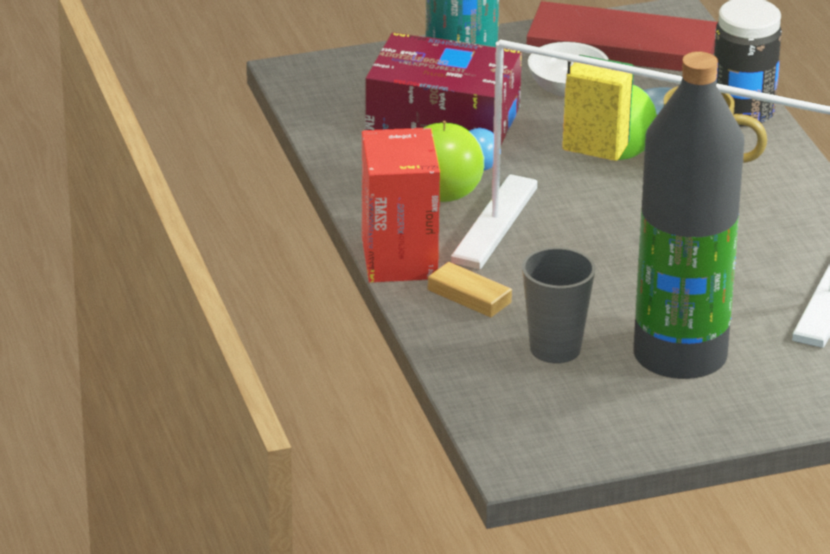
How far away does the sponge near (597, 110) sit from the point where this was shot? 3.0m
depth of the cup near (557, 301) 2.9m
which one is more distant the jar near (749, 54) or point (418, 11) Point (418, 11)
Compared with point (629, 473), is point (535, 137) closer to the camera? No
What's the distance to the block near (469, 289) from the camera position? 3.0m
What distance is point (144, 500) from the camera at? 3.3m
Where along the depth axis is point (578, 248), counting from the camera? 3.1m
